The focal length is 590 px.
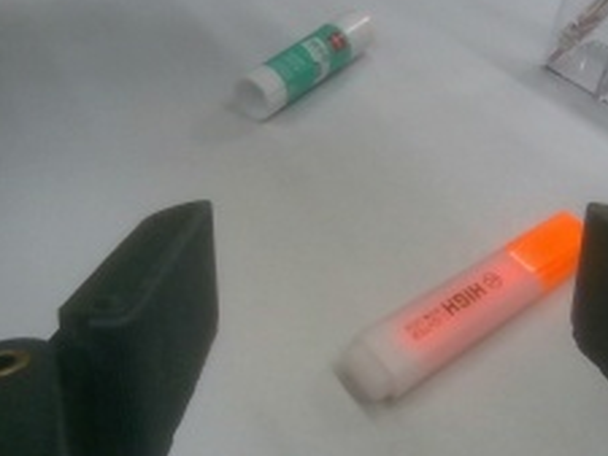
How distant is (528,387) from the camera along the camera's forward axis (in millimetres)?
206

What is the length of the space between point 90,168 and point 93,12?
0.16 meters

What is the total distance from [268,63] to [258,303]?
137 millimetres

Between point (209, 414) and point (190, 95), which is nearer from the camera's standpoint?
point (209, 414)

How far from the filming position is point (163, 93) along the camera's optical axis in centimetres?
32.6

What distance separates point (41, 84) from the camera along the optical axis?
0.33 metres

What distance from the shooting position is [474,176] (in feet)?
0.92

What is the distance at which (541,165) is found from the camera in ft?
0.94

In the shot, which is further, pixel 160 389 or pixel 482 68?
pixel 482 68

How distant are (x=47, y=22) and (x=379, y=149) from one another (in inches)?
9.21

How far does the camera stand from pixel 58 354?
0.07m

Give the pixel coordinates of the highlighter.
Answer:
(466, 306)

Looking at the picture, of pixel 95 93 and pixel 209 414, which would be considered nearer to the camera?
pixel 209 414

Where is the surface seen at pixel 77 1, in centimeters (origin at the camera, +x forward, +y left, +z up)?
(39.6, 15.1, 15.3)

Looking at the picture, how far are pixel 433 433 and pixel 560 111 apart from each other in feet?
0.68

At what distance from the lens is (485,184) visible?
10.90 inches

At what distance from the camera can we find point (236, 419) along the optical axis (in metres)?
0.20

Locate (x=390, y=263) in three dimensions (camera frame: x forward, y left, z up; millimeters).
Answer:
(244, -36, -14)
